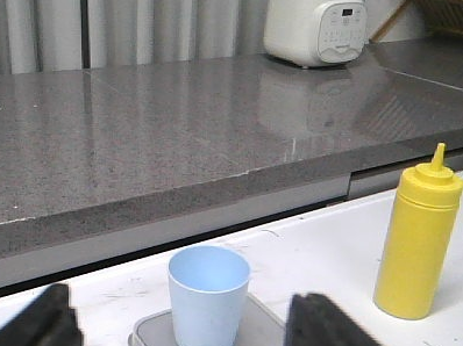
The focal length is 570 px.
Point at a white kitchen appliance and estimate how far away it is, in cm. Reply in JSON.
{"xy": [317, 19], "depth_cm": 127.2}
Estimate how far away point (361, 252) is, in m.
0.782
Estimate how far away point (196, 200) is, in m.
0.749
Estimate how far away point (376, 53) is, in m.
1.570
